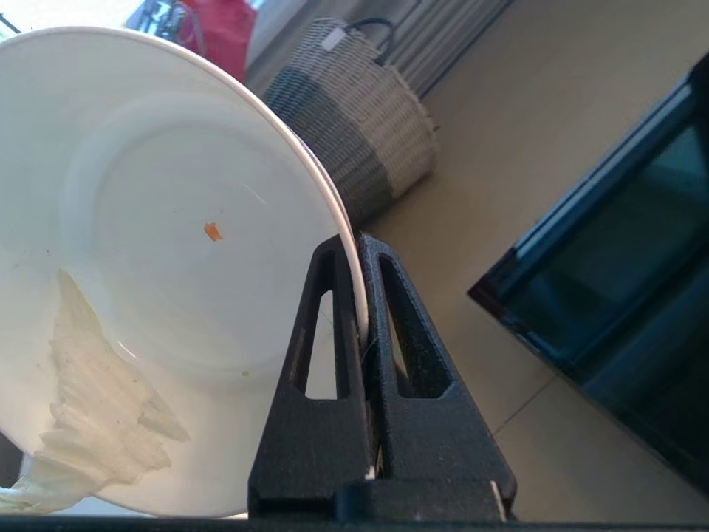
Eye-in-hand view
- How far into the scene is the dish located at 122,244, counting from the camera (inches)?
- Close to 6.5 inches.
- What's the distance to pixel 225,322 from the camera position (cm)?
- It's about 17.1 centimeters away.
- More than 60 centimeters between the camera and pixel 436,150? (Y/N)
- Y
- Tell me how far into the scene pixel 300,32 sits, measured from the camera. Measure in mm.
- About 1175 millimeters.
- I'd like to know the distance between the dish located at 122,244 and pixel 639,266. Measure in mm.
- 627 millimeters
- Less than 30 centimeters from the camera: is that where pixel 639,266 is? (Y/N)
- N
